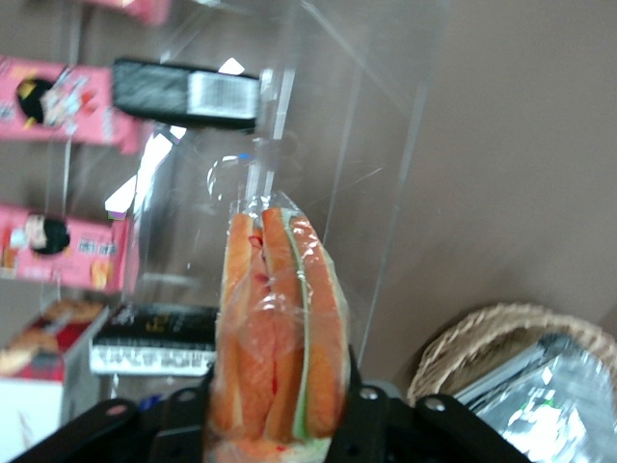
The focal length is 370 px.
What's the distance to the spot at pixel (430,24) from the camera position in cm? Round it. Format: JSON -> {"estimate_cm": 33}
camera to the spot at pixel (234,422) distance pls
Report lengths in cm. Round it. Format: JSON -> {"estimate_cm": 11}
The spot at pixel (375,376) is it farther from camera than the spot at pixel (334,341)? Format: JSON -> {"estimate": true}
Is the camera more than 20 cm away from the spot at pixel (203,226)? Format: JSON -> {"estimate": true}
